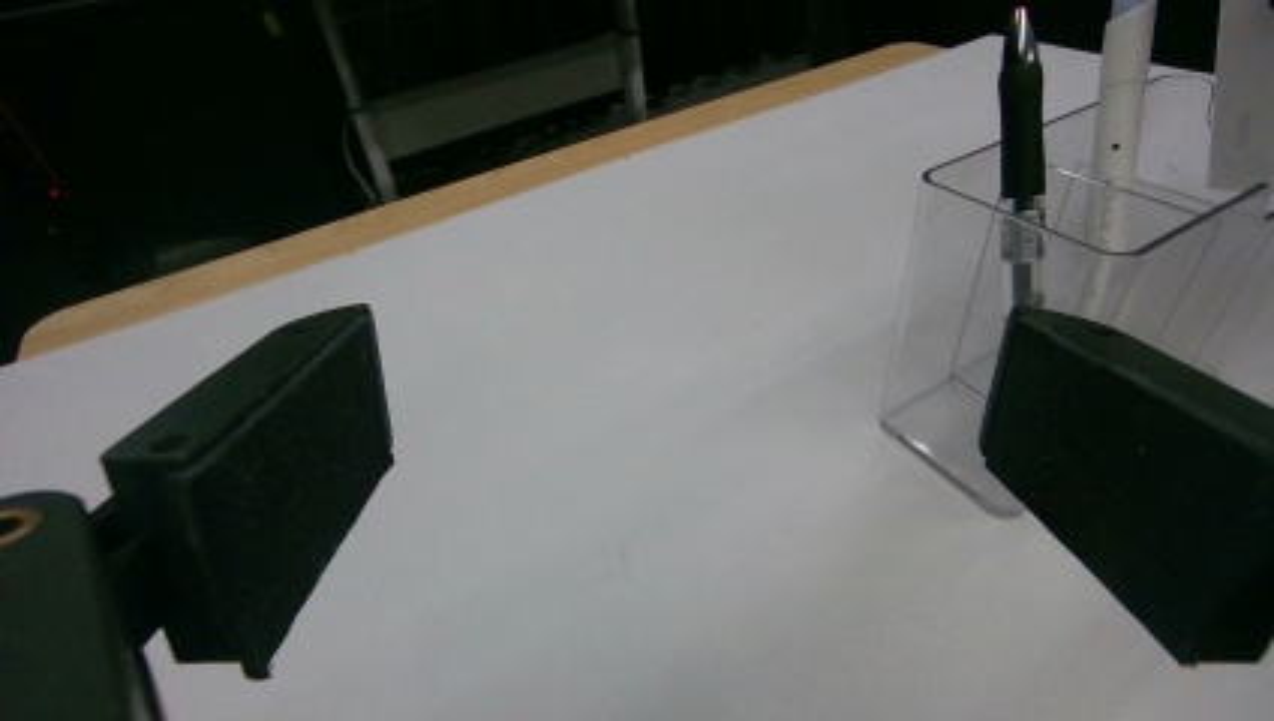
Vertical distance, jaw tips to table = 11.8 cm
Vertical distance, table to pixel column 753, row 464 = 0.0 cm
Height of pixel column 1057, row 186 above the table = 8.9 cm
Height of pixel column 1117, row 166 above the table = 8.8 cm
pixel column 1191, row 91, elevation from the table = 9.8 cm
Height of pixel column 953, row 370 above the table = 4.6 cm
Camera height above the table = 19.1 cm
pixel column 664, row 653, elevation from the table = 0.0 cm
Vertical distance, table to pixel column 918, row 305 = 6.2 cm
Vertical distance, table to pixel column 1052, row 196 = 8.6 cm
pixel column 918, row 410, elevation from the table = 2.1 cm
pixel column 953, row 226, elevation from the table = 9.4 cm
